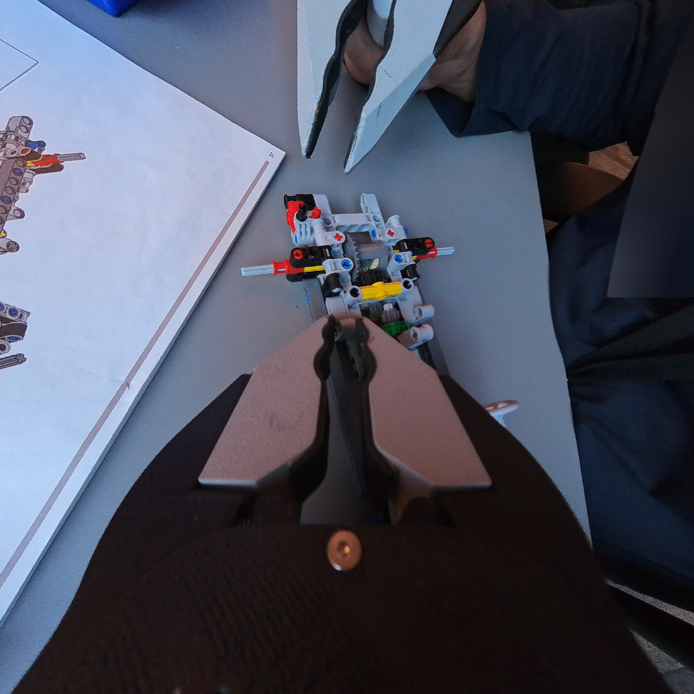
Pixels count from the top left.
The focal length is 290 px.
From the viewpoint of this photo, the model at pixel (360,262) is 16.7 cm away.
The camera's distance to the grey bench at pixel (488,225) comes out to 24.7 cm.
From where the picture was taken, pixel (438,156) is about 24.6 cm away.
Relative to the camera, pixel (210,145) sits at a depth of 16.9 cm.
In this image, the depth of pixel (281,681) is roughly 3.7 cm.
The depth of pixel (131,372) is 12.6 cm.
